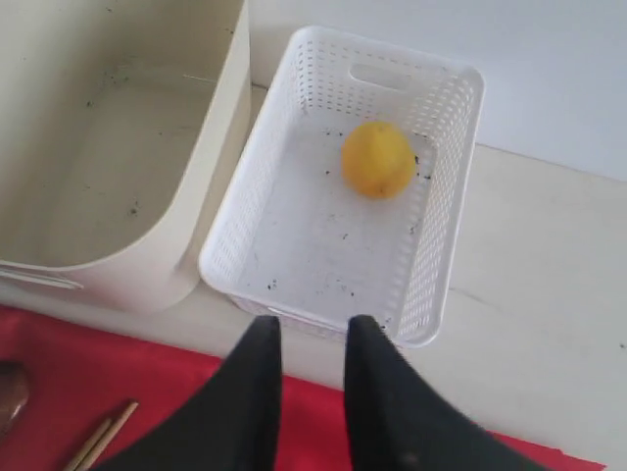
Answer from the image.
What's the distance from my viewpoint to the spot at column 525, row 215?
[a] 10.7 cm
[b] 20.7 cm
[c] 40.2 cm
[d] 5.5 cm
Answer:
[c]
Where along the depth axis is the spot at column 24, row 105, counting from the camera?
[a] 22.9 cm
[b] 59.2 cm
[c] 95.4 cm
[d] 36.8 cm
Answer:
[d]
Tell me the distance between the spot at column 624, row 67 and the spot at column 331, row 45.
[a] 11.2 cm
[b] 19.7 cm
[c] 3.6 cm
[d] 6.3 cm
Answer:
[b]
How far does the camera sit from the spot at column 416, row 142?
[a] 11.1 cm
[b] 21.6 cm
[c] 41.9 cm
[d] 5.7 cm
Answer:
[c]
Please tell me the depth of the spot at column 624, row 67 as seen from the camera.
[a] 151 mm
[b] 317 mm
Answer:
[b]
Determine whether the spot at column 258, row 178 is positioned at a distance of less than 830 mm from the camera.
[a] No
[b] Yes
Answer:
[b]
